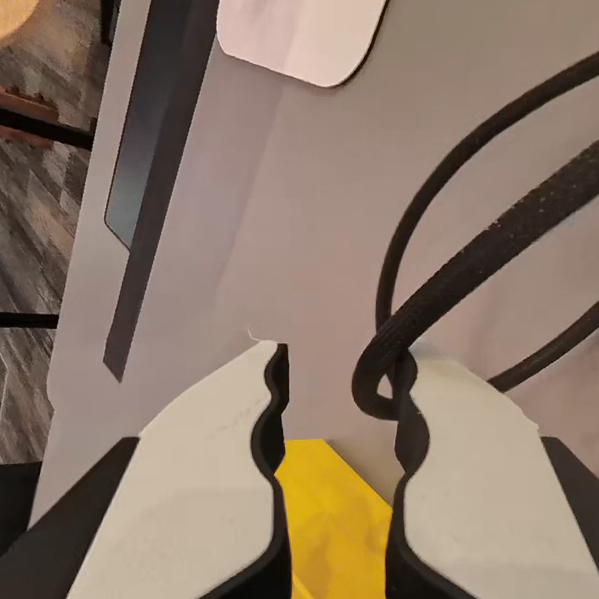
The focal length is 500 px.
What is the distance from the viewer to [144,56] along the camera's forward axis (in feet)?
1.737

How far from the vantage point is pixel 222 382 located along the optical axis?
10.8 cm

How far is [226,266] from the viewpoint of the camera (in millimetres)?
415

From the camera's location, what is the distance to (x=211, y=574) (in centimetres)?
6.4

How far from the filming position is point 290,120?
37.0 cm

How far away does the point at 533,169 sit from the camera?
24.0 centimetres
